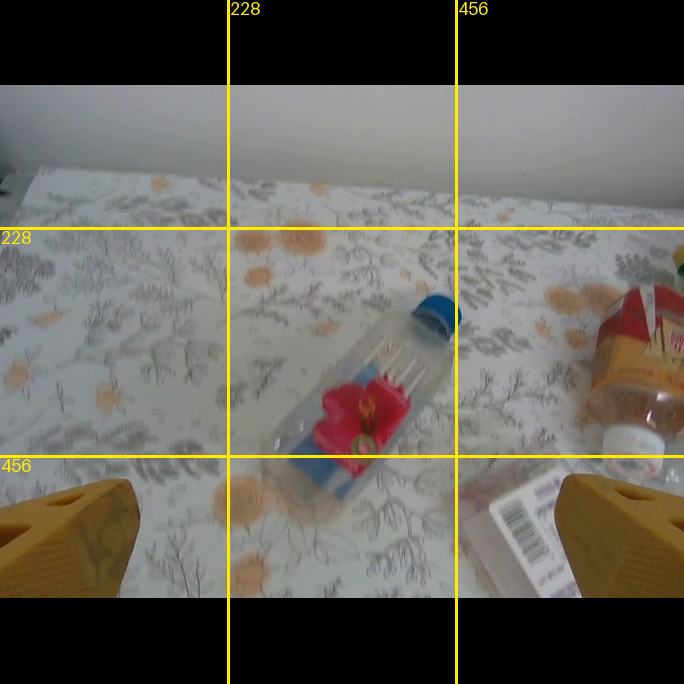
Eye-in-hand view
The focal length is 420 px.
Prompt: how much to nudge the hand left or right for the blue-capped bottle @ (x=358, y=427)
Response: Right 7 millimetres.

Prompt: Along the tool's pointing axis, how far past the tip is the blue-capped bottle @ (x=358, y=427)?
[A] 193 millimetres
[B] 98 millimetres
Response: [B]

